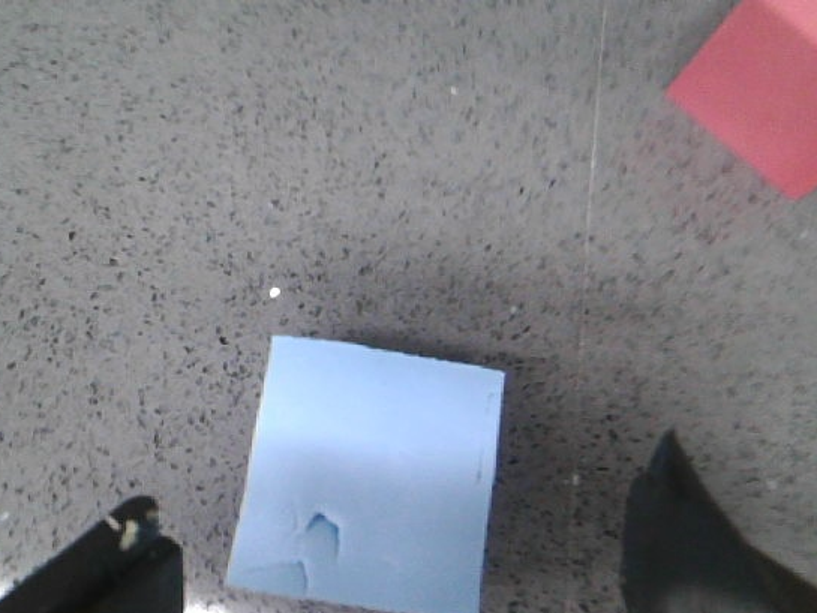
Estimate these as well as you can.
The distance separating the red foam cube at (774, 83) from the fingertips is 20.4 centimetres.
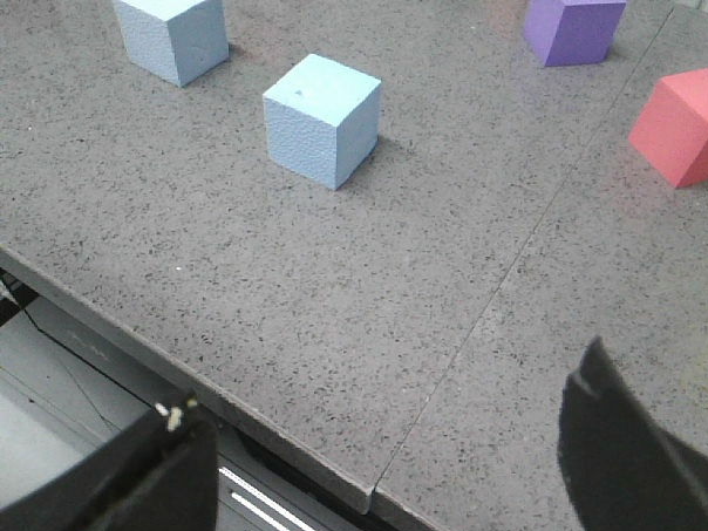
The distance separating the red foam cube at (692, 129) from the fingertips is 40.6 centimetres.
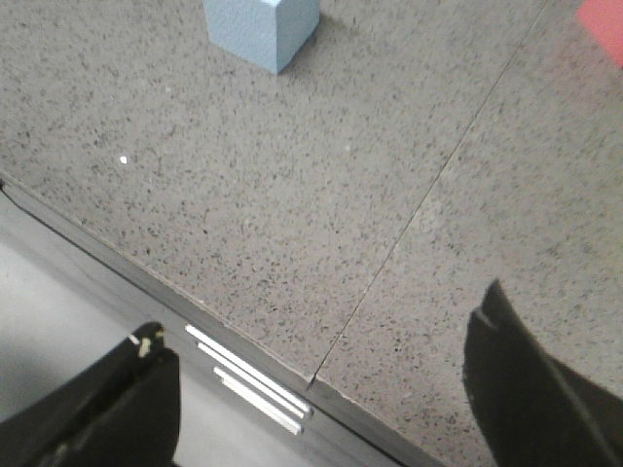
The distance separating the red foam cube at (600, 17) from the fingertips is 39.4 centimetres.
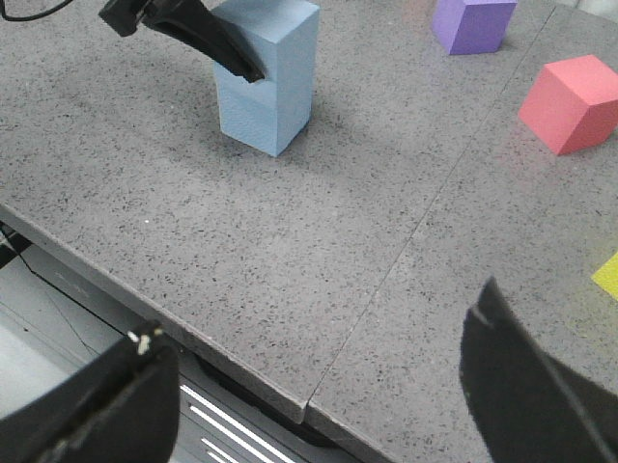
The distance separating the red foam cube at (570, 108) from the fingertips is 40.5 centimetres.
